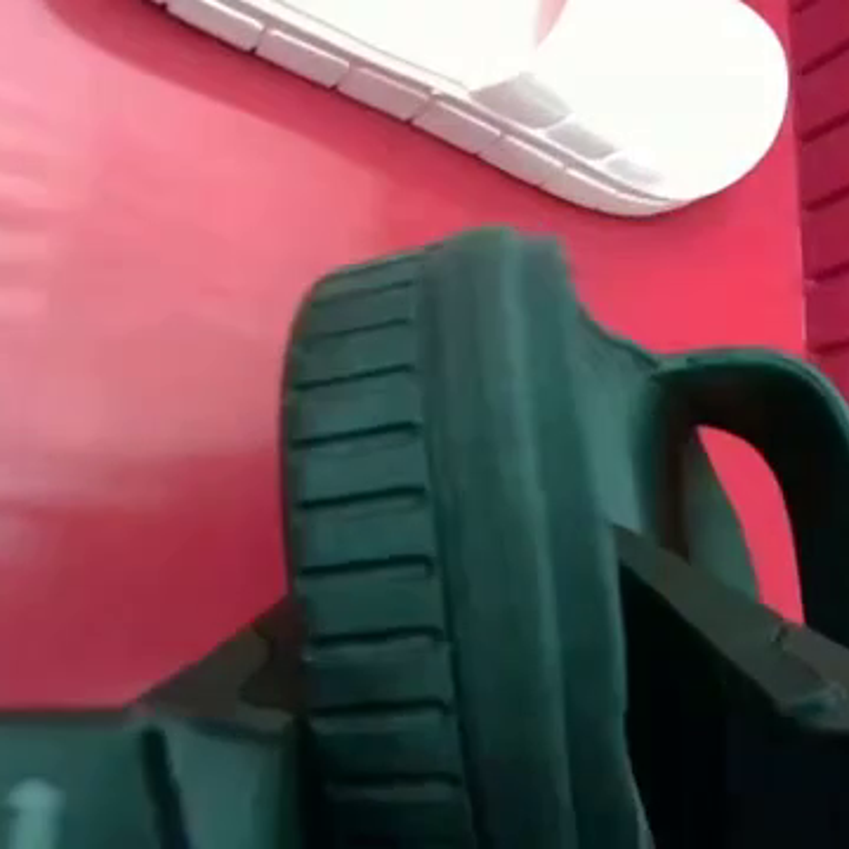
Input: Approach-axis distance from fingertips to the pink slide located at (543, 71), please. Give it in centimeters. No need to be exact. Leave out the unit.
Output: 13
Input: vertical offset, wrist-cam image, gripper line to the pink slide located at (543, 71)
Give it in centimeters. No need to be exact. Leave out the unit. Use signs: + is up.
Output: 8
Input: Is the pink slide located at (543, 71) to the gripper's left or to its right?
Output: right
